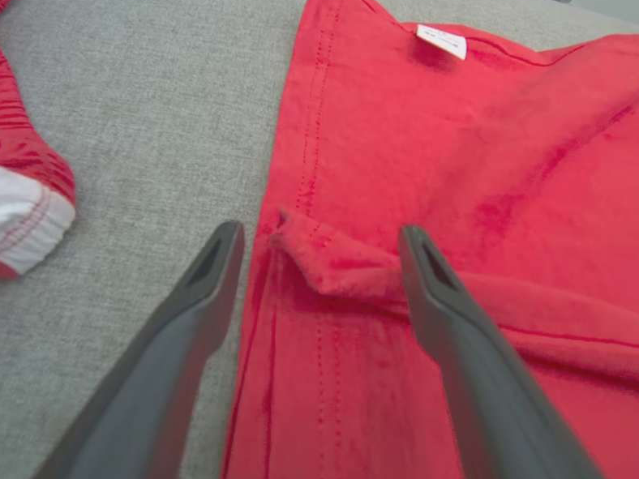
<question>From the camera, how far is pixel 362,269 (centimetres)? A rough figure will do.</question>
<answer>Approx. 12 cm.</answer>
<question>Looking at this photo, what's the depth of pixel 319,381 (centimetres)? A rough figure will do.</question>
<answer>Approx. 11 cm.</answer>
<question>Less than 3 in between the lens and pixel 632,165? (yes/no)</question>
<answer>No.</answer>
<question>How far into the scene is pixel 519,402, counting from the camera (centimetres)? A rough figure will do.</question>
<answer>Approx. 6 cm.</answer>
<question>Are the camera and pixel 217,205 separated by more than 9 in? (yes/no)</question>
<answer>No.</answer>
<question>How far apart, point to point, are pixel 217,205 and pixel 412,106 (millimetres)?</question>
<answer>Approx. 98 mm.</answer>
